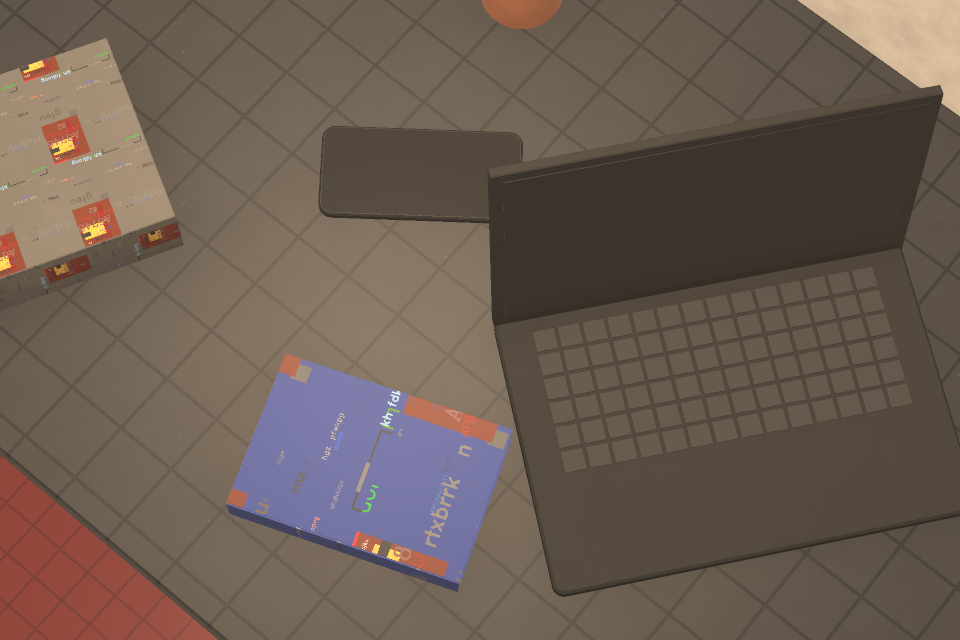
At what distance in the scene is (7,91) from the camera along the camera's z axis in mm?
1616

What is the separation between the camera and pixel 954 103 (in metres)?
2.223

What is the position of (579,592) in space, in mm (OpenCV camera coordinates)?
(71, 195, 1545)

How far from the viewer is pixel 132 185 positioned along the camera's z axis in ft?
5.222

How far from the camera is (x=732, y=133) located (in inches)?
57.45

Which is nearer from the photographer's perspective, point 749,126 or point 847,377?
point 749,126

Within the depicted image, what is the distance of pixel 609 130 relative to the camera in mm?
1678

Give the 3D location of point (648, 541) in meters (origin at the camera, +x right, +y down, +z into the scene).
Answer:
(0.121, 0.160, 1.554)

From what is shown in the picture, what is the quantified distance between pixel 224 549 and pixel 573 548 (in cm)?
25.2

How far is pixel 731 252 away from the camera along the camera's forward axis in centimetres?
158.9

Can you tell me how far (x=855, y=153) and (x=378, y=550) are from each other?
43.8 cm

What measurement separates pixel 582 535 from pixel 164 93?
1.569ft

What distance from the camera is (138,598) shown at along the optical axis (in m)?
2.474

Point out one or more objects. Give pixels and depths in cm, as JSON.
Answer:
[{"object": "phone", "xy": [411, 172], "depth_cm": 165.4}]

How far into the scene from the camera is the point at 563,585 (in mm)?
1541

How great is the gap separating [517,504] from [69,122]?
438 mm

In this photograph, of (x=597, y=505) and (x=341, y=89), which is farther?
(x=341, y=89)

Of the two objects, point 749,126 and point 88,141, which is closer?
point 749,126
